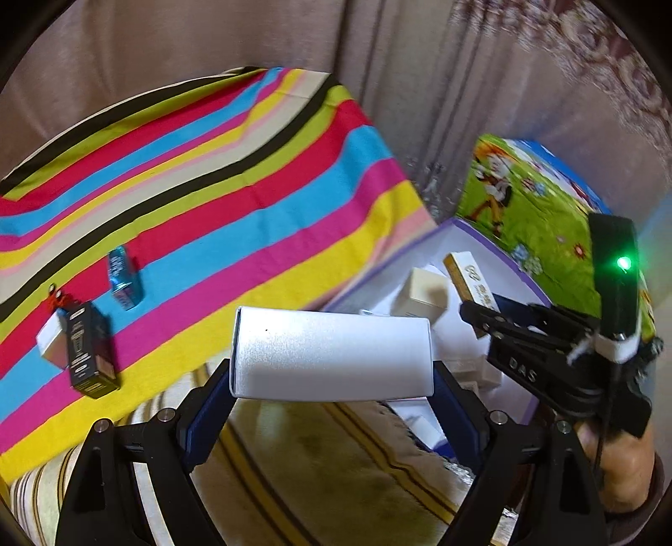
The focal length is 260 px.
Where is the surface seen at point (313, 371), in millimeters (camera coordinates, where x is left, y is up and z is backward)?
(7, -30, -94)

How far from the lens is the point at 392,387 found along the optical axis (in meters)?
0.095

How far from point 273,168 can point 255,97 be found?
10.53 inches

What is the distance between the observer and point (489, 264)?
1.203 feet

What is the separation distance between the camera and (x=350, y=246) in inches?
11.75

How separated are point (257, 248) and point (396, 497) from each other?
0.877 feet

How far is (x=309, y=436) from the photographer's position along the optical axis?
122 millimetres

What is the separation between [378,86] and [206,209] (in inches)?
22.57

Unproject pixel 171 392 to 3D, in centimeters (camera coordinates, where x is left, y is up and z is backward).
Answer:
(11.6, -7.4, -15.2)

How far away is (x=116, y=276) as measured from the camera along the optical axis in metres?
0.197

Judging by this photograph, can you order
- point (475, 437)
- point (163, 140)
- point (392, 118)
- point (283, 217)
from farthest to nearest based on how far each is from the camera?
1. point (392, 118)
2. point (163, 140)
3. point (283, 217)
4. point (475, 437)

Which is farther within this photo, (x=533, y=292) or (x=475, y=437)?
(x=533, y=292)

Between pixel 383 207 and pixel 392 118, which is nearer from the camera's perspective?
pixel 383 207

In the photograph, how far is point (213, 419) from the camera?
77 millimetres

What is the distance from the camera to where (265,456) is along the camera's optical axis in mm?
110

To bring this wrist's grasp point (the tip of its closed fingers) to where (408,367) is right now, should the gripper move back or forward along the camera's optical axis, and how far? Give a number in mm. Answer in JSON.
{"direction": "back", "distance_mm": 32}

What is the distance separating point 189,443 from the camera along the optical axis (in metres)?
0.060

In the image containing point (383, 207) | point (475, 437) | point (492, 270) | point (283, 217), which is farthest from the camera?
point (492, 270)

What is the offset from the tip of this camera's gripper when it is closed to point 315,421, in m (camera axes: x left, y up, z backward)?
(0.009, -0.038, -0.002)

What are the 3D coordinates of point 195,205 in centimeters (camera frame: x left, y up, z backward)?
(19.3, 12.1, -31.6)

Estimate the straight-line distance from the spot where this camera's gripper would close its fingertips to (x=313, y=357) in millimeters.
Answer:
37

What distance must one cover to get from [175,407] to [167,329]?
103mm

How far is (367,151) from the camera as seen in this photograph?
12.31 inches

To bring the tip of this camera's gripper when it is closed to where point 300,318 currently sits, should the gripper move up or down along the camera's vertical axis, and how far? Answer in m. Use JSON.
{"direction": "up", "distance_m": 0.024}

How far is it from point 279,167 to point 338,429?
37.1cm

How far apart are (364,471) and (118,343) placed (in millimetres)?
247

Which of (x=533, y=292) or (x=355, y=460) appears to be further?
(x=533, y=292)
